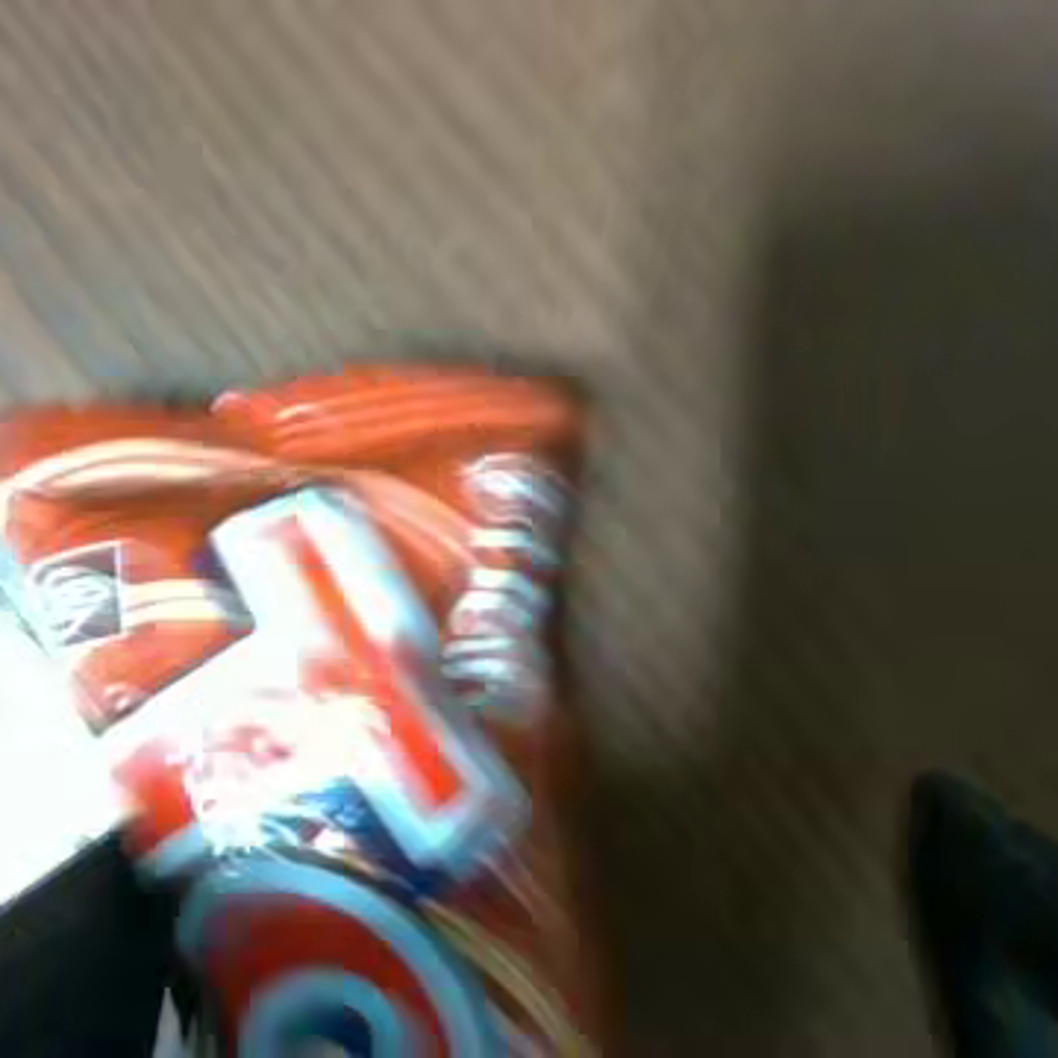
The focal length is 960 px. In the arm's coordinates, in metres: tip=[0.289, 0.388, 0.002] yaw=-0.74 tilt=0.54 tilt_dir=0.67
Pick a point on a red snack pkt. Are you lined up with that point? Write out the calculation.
Red snack pkt: pixel (286, 545)
Where the gripper would land: (521, 875)
Error right in the picture ≈ -0.022 m
Error up in the picture ≈ 0.031 m
Picture right, in the arm's axes = (cos(yaw), sin(yaw)) = (cos(-0.74), sin(-0.74)) = (0.738, -0.674)
Picture up, in the arm's axes = (-sin(yaw), cos(yaw)) = (0.674, 0.738)
Move = error right * picture right + error up * picture up = -0.022 * (0.738, -0.674) + 0.031 * (0.674, 0.738) = (0.005, 0.038) m
New position = tip + move = (0.289, 0.388) + (0.005, 0.038) = (0.294, 0.426) m
Distance to move = sqrt(0.005^2 + 0.038^2) = 0.038 m
Lined up (within 0.02 m)? 0.038 >= 0.02, so no
